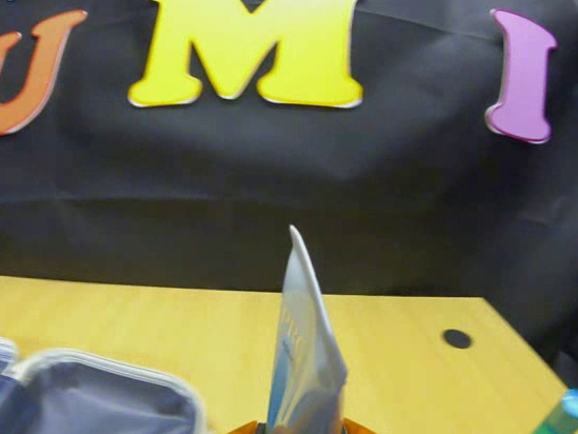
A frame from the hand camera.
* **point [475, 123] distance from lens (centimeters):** 49
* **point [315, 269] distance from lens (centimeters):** 56
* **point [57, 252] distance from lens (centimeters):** 53
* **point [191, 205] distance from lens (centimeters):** 52
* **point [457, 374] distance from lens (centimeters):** 38
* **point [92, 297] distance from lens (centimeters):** 50
